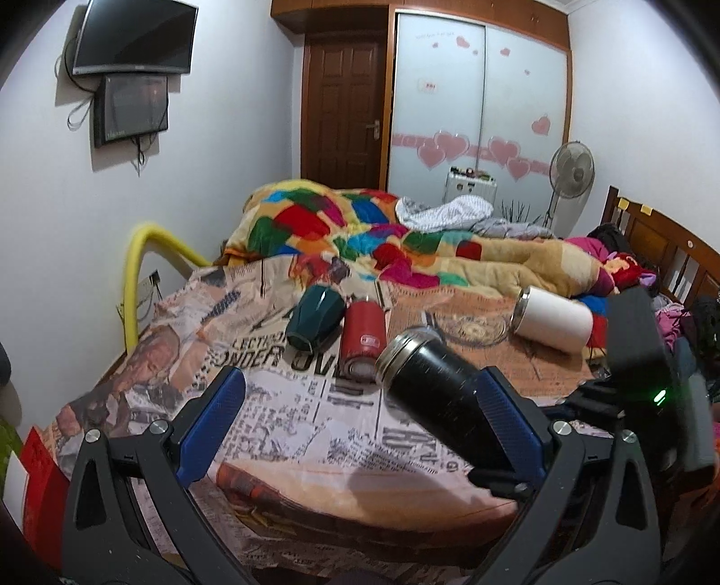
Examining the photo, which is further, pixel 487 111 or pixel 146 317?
pixel 487 111

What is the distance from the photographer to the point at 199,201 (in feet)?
4.52

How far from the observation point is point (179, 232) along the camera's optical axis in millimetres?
1245

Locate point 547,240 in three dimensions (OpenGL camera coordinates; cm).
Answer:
(58.2, 15.3, -70.8)

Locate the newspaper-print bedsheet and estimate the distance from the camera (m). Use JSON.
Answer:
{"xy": [287, 404], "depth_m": 0.316}

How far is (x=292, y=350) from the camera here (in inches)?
15.40

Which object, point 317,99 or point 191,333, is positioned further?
point 317,99

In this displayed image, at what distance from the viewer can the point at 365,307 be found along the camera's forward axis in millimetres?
387

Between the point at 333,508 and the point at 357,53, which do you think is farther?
the point at 357,53

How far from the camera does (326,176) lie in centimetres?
273.4

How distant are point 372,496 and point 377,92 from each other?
2.89 meters

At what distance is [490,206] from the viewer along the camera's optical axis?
1.13 meters

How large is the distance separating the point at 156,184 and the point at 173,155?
0.20 m

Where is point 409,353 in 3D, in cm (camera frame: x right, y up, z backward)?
(3.3, -4.2, -17.8)

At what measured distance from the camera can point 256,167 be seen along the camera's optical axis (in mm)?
1990

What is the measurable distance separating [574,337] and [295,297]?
56.8 cm

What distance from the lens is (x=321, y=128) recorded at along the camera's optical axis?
2.47 meters

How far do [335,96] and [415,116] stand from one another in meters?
1.01
